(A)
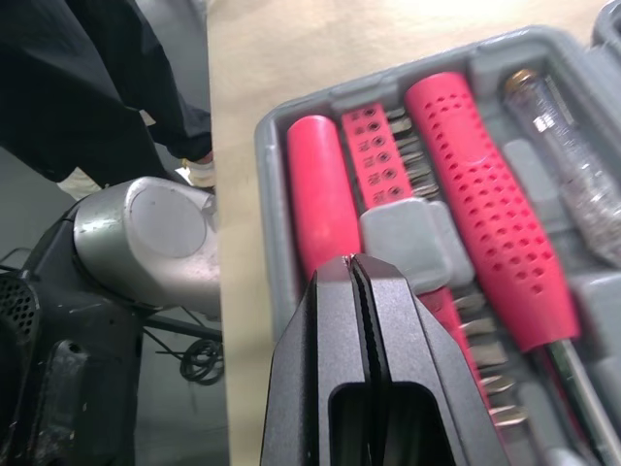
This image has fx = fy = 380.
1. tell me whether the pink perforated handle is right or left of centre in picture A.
right
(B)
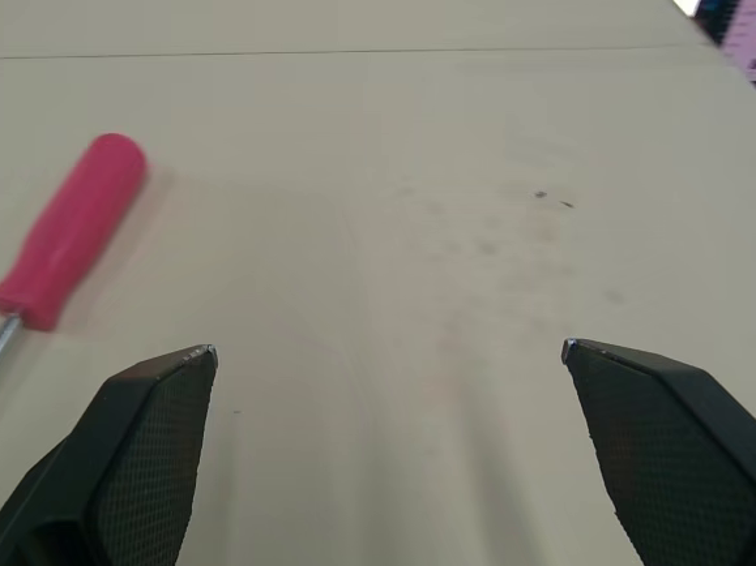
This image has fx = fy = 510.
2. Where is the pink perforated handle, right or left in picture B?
left
